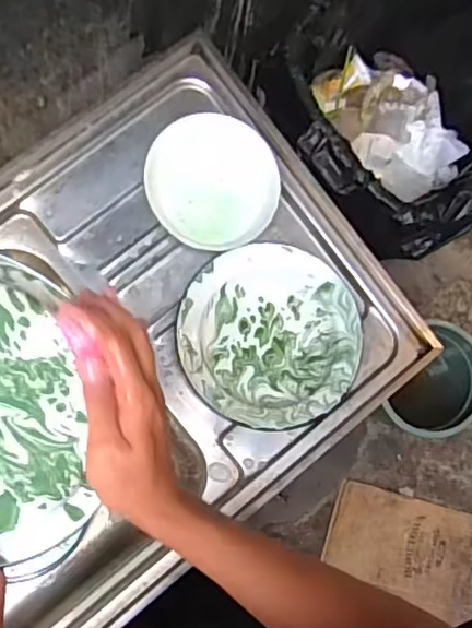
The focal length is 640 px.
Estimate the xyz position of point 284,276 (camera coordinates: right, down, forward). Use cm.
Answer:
(5.9, -3.5, 79.6)

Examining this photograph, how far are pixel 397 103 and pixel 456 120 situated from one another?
11.8 cm

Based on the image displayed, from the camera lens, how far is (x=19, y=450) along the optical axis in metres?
0.41

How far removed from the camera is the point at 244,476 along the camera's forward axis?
2.439ft

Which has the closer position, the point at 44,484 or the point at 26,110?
the point at 44,484

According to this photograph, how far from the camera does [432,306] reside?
1632mm

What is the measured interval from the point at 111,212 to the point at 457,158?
0.78m

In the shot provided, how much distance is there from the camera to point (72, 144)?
0.80 metres

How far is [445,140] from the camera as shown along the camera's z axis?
1314 millimetres

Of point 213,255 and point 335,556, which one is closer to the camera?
point 213,255

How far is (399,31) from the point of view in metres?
1.29

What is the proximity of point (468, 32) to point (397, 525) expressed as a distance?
1.00 metres

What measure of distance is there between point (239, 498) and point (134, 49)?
558 mm

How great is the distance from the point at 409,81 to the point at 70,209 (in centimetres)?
84.0

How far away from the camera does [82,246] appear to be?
78.7cm

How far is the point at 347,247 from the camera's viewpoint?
2.699 feet

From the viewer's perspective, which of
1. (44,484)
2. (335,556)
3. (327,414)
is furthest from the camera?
(335,556)

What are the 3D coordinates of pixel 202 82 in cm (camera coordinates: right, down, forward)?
(-3.7, -24.9, 82.8)

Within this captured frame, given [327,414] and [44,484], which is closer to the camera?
[44,484]

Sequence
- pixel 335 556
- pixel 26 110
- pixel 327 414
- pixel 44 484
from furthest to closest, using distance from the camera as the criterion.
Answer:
pixel 335 556
pixel 26 110
pixel 327 414
pixel 44 484

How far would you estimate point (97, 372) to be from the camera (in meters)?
0.44

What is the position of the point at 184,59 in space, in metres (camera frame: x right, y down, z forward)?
(-0.058, -0.276, 0.839)

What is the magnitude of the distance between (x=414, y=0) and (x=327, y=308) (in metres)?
0.69
